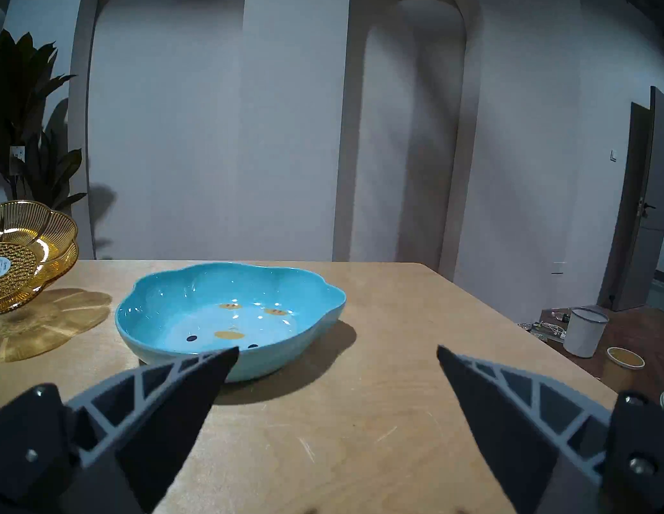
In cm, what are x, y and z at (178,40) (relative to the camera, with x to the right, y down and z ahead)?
(-77.5, -109.3, 142.3)

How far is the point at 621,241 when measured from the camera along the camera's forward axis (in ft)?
7.967

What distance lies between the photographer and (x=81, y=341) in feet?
0.977

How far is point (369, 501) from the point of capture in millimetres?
167

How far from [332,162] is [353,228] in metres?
0.462

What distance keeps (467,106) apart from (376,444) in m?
2.015

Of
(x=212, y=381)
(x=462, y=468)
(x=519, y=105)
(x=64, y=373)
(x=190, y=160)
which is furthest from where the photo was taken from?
(x=519, y=105)

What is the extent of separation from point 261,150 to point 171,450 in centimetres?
155.1

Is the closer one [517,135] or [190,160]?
[190,160]

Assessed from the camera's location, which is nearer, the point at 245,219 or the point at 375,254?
the point at 245,219

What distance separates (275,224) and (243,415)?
1.408 m

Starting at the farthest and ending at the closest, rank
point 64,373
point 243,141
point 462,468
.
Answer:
1. point 243,141
2. point 64,373
3. point 462,468

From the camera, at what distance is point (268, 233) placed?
1594mm

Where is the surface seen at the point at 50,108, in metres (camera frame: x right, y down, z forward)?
(-1.295, -0.690, 1.190)

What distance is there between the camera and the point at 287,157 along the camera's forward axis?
152.0 cm

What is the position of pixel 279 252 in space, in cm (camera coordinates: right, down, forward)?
(-27.6, -2.3, 163.0)

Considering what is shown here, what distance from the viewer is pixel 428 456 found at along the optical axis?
201 mm

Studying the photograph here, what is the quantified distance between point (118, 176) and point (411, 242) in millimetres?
1727

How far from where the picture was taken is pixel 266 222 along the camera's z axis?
1576mm

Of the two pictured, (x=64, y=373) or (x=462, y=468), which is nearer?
(x=462, y=468)

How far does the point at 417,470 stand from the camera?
18.9 centimetres

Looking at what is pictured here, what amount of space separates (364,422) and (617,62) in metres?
3.497

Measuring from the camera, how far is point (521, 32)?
1.613 metres
